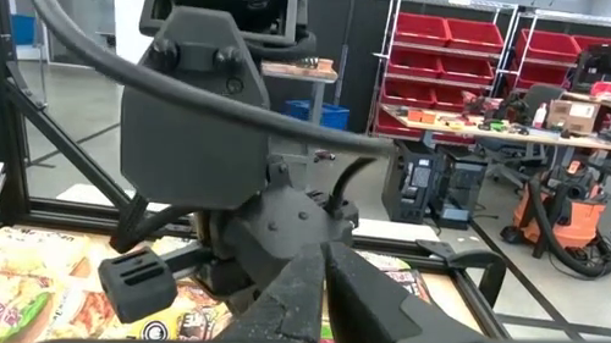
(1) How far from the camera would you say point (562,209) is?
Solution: 98.4 inches
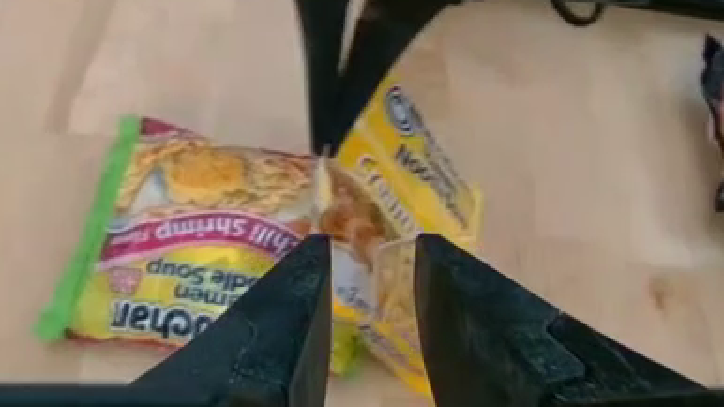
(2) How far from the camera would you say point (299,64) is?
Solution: 14.5 inches
